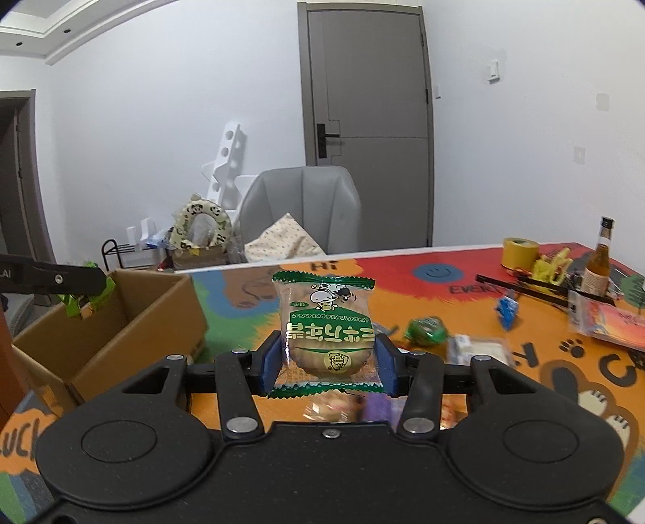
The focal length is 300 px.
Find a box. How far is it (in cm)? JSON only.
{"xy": [151, 319], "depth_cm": 25.1}
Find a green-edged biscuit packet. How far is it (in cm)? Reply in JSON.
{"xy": [327, 331], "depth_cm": 13.2}
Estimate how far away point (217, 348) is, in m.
0.359
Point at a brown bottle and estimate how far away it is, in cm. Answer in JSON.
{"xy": [589, 281], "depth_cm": 37.4}
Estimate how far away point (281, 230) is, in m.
1.128
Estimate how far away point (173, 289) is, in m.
0.292
